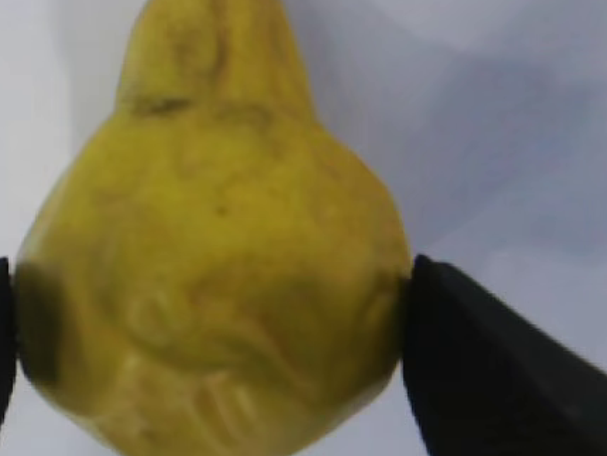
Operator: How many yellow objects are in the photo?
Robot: One
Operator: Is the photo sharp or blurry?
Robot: Blurry
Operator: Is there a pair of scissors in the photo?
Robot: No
Operator: You're looking through the wrist camera. How would you move to aim straight at the fruit near column 212, row 261?
Robot: right: 0.0 cm, up: 2.0 cm
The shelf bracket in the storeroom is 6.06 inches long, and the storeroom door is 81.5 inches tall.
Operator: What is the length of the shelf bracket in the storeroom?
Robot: The shelf bracket is 6.06 inches long.
